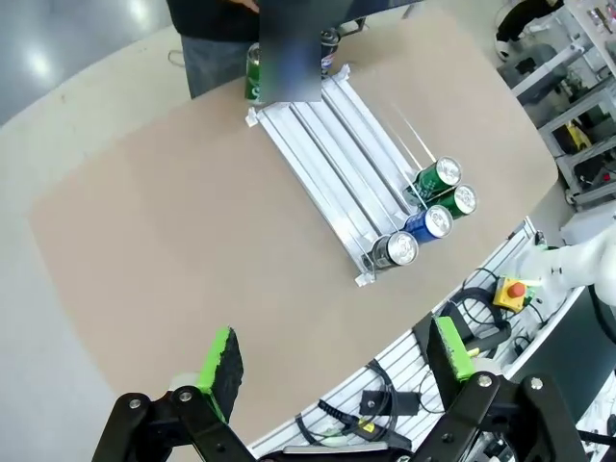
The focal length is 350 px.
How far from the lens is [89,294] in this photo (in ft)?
1.728

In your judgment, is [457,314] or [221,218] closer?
[221,218]

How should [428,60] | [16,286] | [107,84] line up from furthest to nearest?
[107,84] > [16,286] > [428,60]

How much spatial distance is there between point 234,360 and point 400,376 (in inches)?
28.99

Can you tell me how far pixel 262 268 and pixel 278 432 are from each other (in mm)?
386

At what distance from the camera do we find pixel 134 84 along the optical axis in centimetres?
149.8

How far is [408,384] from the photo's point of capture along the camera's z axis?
30.07 inches

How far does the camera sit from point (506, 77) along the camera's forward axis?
2025 mm

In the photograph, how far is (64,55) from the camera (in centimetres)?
143.3

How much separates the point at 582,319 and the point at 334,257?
2.749 ft

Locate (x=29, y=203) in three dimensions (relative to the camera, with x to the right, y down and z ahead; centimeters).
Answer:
(-132.2, -15.2, 127.7)

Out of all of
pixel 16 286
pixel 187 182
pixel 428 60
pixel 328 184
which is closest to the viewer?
pixel 187 182

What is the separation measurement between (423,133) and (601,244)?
1.691ft

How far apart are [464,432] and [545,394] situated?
31mm

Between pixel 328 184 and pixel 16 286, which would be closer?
pixel 328 184

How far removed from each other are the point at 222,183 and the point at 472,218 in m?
0.525

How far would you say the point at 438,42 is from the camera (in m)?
0.789

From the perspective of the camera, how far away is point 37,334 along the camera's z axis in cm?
118.5

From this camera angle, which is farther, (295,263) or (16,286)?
(16,286)

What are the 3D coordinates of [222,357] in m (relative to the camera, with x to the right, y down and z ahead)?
(-0.032, 0.046, 0.124)

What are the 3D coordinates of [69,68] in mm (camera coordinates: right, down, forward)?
(-1298, -910, 1430)

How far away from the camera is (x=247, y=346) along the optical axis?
1.872 feet

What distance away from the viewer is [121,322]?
53.2 cm
